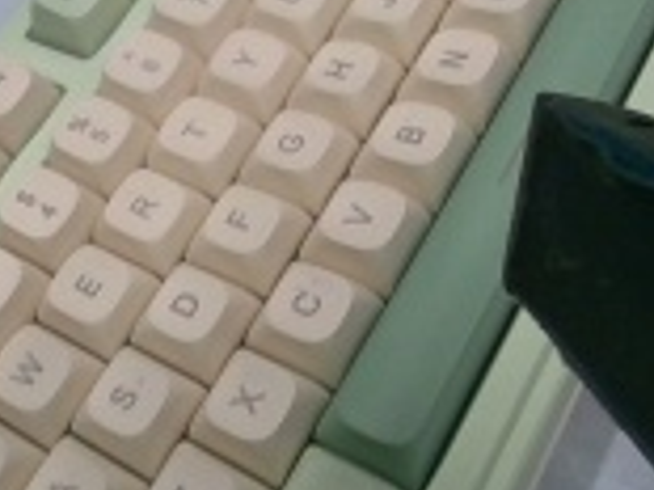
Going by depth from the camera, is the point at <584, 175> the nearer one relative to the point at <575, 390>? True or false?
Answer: true
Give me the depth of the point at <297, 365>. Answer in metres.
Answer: 0.154 m
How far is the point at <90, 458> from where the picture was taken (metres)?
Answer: 0.148 m
